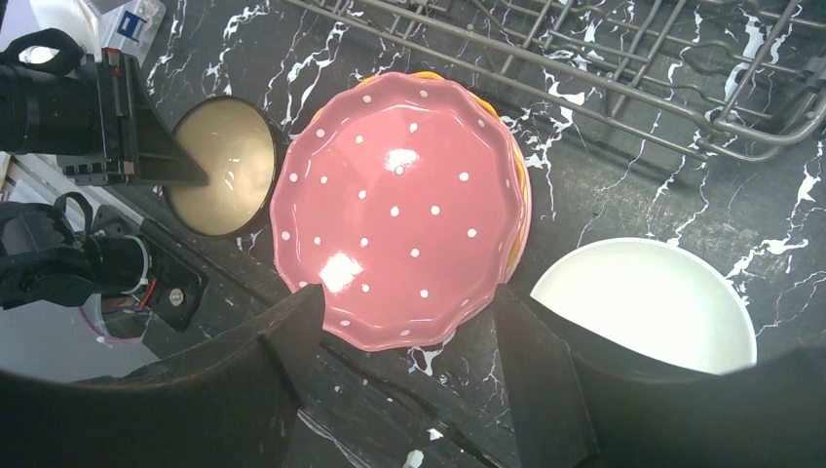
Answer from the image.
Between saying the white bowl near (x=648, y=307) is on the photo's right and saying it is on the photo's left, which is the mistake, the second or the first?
the second
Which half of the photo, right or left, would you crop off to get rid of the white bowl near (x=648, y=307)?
right
